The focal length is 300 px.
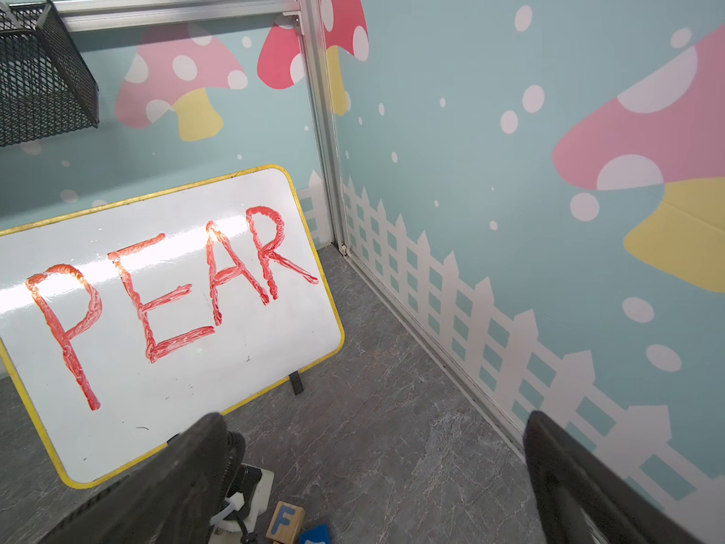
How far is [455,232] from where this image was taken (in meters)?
0.39

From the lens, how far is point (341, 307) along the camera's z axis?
58.1 cm

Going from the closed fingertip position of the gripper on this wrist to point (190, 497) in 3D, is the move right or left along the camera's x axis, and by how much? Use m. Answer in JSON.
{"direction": "left", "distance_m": 0.047}

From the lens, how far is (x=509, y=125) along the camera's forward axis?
0.884ft

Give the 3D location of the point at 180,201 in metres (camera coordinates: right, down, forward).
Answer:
(-0.235, -0.085, 0.402)

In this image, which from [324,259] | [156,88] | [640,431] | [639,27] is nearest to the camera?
[639,27]

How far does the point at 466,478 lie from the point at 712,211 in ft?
1.08

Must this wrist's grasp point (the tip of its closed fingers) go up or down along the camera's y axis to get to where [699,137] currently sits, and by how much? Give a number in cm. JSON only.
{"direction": "up", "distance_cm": 12.1}

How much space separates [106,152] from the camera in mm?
490

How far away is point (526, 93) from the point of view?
24.6 centimetres

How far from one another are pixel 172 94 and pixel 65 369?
0.39 m

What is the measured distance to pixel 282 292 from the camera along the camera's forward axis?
0.45 meters

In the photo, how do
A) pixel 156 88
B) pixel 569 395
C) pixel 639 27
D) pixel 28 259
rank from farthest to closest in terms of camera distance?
pixel 156 88 → pixel 28 259 → pixel 569 395 → pixel 639 27

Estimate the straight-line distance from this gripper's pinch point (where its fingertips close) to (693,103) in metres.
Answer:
0.24

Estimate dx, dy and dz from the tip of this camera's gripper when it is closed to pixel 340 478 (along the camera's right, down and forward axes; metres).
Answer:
(-0.031, 0.182, 0.275)

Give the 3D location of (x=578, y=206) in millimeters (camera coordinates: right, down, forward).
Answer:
(179, -50, 242)

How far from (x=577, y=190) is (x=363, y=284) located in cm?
43.0

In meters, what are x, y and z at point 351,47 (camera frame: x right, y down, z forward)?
(-0.015, -0.319, 0.457)

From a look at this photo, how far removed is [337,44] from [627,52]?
16.82 inches

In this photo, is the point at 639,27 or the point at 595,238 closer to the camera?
the point at 639,27

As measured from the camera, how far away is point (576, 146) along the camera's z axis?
22.7 centimetres

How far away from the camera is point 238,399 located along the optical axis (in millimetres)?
430

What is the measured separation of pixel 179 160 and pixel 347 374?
0.45 meters

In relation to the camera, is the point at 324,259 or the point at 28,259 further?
the point at 324,259

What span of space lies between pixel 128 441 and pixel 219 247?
24.0cm

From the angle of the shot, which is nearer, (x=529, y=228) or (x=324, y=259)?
(x=529, y=228)

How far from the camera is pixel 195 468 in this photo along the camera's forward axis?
0.08 metres
